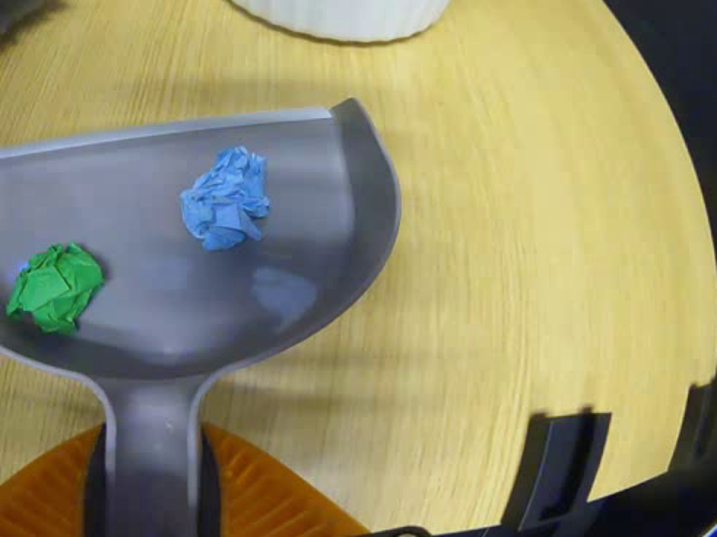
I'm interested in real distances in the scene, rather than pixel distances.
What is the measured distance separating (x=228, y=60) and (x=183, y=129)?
74mm

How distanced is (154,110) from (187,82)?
28 millimetres

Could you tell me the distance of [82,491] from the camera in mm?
92

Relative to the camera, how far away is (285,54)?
0.248m

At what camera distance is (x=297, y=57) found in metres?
0.249

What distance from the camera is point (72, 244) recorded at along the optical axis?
16.7cm

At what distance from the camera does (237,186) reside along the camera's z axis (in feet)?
0.613

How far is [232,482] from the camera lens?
11.0 centimetres

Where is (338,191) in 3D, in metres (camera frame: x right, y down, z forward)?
(-0.008, -0.037, 0.205)

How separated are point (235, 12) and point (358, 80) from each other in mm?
95

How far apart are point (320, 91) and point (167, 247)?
133 millimetres

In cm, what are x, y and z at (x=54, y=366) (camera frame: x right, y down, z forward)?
(-9.3, 3.9, 12.4)

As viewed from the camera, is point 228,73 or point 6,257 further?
point 228,73

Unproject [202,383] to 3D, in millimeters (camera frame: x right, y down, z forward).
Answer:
(-42, 38, 125)

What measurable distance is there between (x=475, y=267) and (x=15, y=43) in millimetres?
317

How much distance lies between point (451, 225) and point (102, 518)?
0.206 meters

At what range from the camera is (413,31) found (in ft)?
0.844

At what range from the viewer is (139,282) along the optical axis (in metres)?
0.176

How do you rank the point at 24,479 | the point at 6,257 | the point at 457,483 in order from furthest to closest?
the point at 457,483 > the point at 6,257 > the point at 24,479

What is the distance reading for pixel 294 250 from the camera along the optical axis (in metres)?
0.194

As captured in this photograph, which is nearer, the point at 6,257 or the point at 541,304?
the point at 6,257

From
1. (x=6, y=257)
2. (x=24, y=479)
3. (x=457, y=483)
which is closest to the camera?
(x=24, y=479)

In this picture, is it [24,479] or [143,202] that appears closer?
[24,479]
